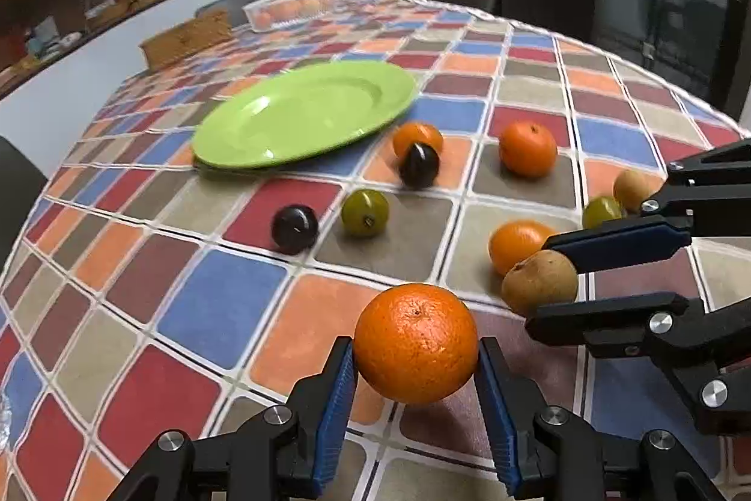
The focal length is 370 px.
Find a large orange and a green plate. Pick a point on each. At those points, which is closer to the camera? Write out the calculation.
Large orange: pixel (414, 338), depth ≈ 10.4 cm
Green plate: pixel (310, 110), depth ≈ 33.1 cm
Compare the depths: 10.4 < 33.1
Answer: large orange
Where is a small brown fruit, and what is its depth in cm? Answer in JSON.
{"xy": [544, 279], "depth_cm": 12.3}
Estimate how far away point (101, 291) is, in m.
0.198
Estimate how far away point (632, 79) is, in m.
0.378
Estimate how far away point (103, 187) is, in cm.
30.8
